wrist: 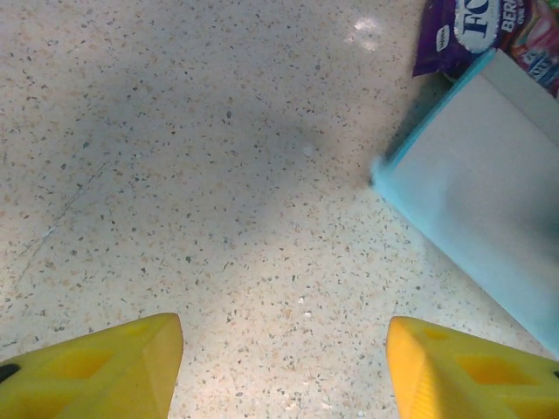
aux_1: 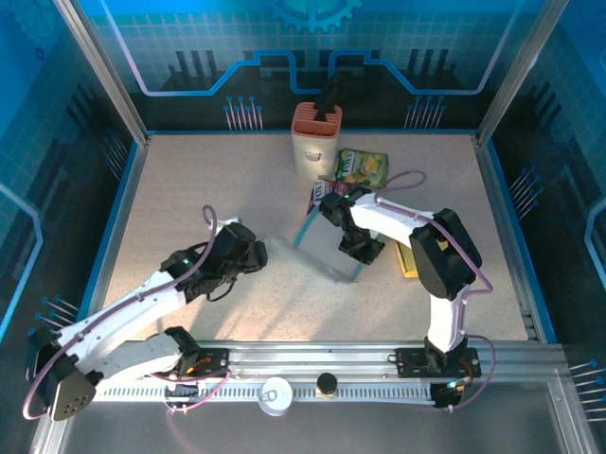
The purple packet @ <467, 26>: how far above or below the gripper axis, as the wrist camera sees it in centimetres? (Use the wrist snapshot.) up by 8.1 cm
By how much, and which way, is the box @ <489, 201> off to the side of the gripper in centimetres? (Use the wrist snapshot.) right by 16.2 cm
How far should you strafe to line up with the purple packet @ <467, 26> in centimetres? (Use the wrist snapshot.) right by 14.6 cm
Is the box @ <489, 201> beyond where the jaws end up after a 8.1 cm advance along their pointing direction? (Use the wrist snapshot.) yes
